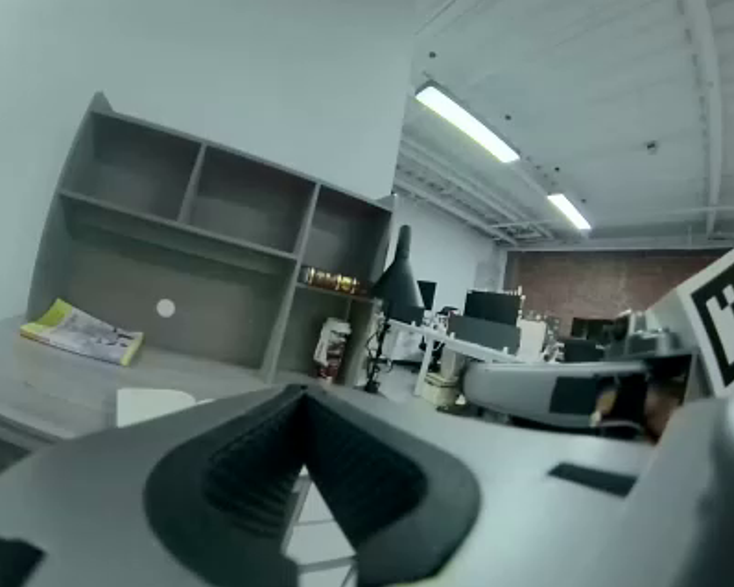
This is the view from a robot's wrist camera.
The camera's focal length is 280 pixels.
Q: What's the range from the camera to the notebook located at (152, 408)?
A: 34.4 cm
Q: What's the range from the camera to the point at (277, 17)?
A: 66.6 cm
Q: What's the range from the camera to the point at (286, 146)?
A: 76.1 cm
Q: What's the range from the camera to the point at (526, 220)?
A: 448.8 cm
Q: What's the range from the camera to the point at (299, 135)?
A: 77.8 cm
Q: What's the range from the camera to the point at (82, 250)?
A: 48.0 cm
